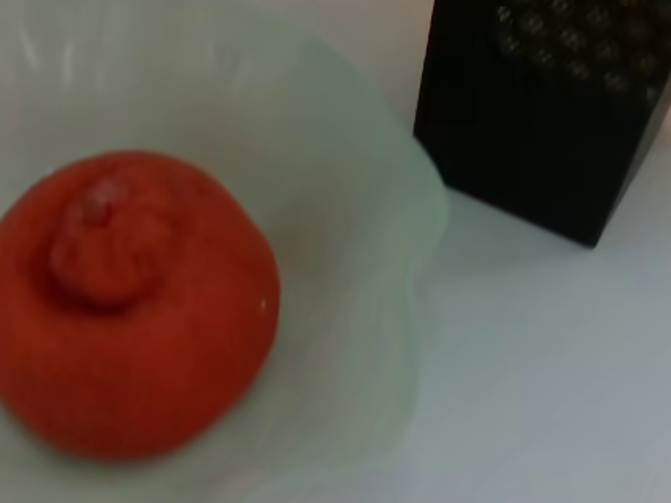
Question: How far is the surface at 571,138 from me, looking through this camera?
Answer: 12.4 inches

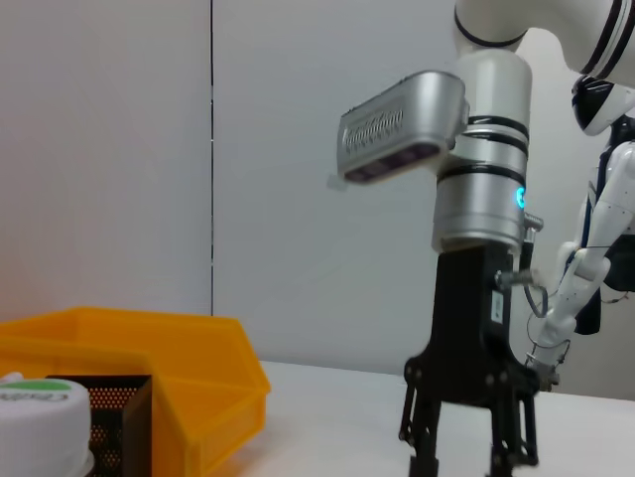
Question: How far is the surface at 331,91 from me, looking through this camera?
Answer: 33.6 inches

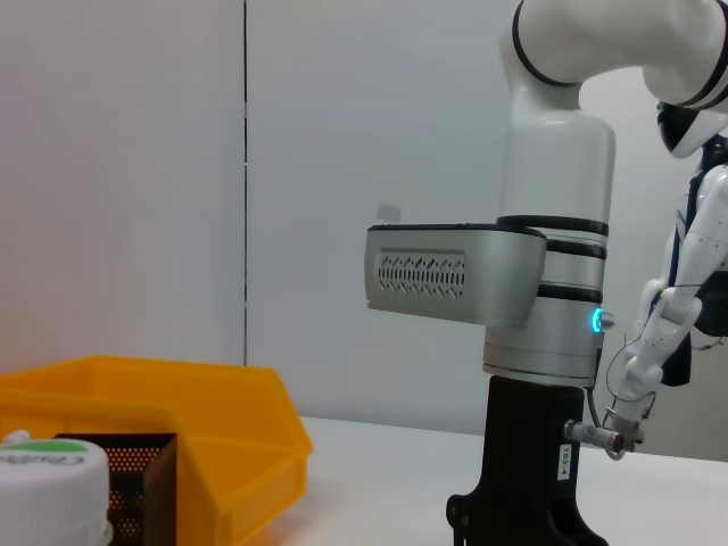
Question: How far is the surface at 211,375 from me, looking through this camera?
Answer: 22.6 inches

